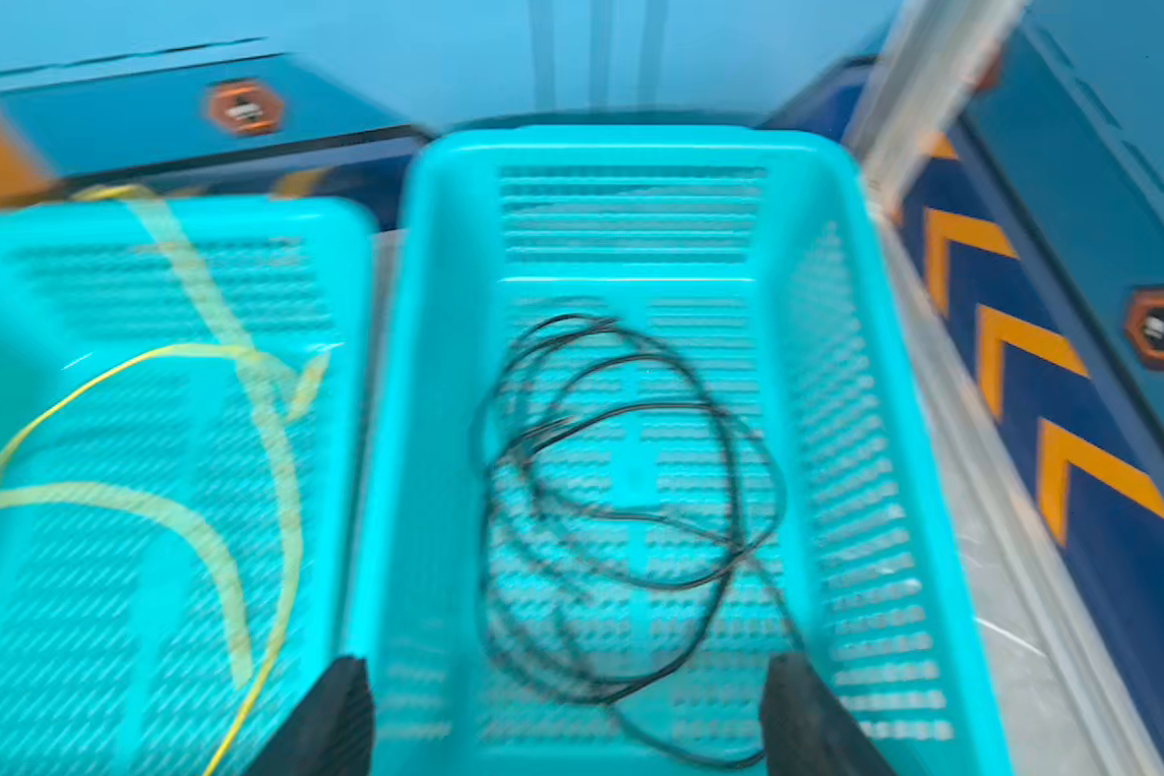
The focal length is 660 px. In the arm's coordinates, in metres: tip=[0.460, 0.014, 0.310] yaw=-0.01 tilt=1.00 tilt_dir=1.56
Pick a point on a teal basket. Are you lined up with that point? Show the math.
Teal basket: at (694, 232)
Going straight down, the gripper lands at: (582, 728)
Offset right in the image ≈ 0.076 m
Offset up in the image ≈ 0.276 m
Image right, in the arm's axes = (cos(yaw), sin(yaw)) = (cos(-0.01), sin(-0.01)) = (1.000, -0.010)
Image up, in the arm's axes = (-sin(yaw), cos(yaw)) = (0.010, 1.000)
Move = offset right × image right + offset up × image up = 0.076 × (1.000, -0.010) + 0.276 × (0.010, 1.000) = (0.079, 0.275) m
New position = tip + move = (0.460, 0.014) + (0.079, 0.275) = (0.539, 0.289) m
Distance to move = √(0.079² + 0.275²) = 0.286 m
Lined up (within 0.02 m)? 0.286 ≥ 0.02, so no
